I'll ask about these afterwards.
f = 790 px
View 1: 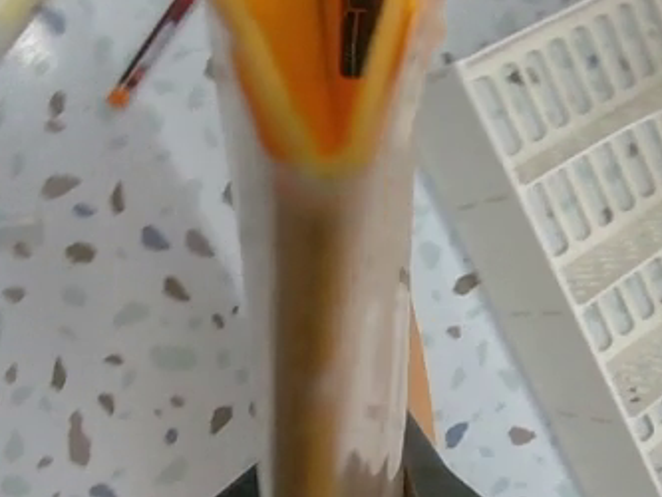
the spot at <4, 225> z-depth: 44.2 cm
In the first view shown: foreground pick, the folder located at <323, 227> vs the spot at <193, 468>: the folder located at <323, 227>
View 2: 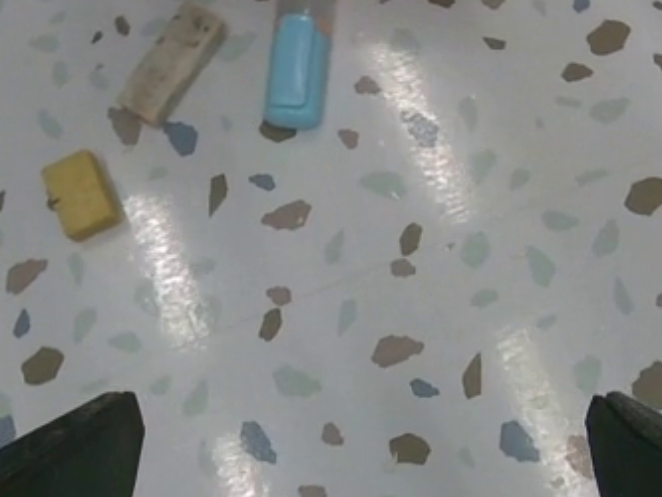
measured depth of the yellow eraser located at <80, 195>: 33.2 cm
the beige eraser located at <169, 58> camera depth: 34.3 cm
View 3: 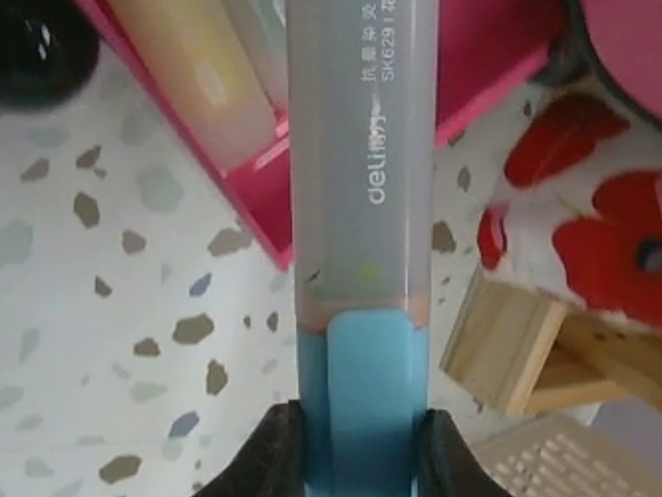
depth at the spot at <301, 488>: 9.4 cm
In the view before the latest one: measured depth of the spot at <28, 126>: 35.7 cm
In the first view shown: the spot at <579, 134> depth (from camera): 57.5 cm
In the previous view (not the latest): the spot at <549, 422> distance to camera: 29.7 cm
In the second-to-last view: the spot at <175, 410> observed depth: 31.6 cm
